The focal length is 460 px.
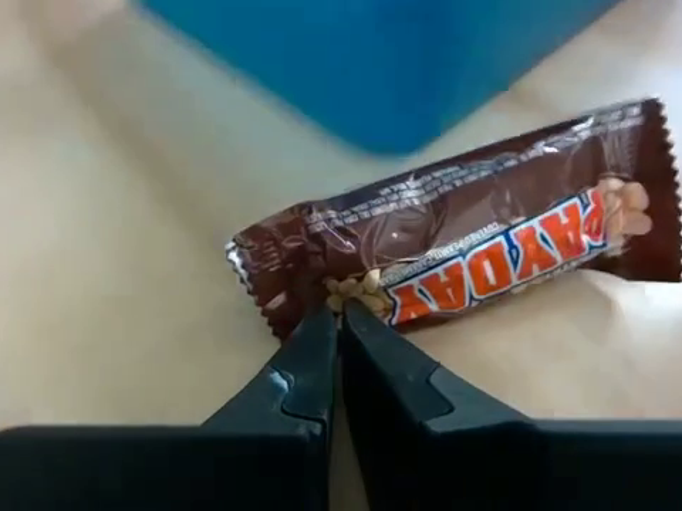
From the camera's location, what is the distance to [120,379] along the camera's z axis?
0.101 m

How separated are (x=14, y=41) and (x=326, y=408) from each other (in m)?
0.217

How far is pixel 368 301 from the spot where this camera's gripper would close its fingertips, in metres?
0.013

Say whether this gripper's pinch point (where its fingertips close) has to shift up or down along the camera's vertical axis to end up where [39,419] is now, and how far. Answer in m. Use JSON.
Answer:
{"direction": "down", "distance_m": 0.018}

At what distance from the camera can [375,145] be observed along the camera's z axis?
0.141 m

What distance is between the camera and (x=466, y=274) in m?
0.102

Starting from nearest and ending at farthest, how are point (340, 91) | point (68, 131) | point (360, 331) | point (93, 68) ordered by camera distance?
point (360, 331)
point (340, 91)
point (68, 131)
point (93, 68)

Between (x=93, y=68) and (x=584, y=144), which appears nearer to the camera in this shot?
(x=584, y=144)

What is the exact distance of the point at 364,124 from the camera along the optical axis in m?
0.135

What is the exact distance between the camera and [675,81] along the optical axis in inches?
6.46

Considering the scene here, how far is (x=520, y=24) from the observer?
0.455 ft

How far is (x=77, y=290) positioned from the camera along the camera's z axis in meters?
0.115

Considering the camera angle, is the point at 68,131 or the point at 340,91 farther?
the point at 68,131

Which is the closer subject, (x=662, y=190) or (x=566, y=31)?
(x=662, y=190)

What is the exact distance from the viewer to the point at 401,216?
0.101 metres

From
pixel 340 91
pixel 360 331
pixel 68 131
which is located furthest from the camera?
pixel 68 131

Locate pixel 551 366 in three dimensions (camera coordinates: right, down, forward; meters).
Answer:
(0.046, 0.024, 0.105)

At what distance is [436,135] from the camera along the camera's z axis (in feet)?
0.474

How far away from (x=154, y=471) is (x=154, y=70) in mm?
173

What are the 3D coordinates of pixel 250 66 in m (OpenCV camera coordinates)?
(-0.031, -0.066, 0.158)

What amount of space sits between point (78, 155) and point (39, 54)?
7.3 cm

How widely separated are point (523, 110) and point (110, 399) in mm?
148

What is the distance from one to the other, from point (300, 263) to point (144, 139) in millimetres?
84

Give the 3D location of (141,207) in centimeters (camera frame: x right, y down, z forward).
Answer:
(-5.8, -1.4, 13.1)

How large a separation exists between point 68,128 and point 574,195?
155 millimetres

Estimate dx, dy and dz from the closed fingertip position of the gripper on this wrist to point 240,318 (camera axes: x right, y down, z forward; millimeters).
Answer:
(-26, -3, 1)

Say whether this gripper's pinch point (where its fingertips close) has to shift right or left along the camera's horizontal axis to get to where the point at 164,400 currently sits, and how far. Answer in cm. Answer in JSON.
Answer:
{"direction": "left", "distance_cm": 4.0}
